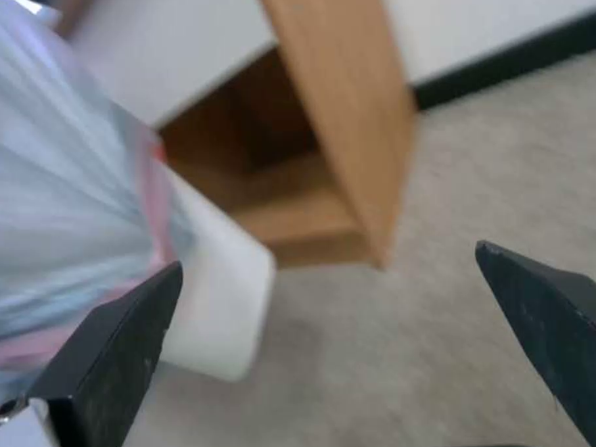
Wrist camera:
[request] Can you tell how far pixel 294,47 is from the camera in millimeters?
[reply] Approximately 362 mm
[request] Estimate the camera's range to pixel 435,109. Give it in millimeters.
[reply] Approximately 668 mm
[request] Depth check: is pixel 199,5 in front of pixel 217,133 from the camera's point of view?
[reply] Yes
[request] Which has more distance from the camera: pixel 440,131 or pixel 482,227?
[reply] Pixel 440,131
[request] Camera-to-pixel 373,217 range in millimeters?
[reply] Approximately 472 mm
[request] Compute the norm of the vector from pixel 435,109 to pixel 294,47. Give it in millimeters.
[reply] Approximately 426 mm
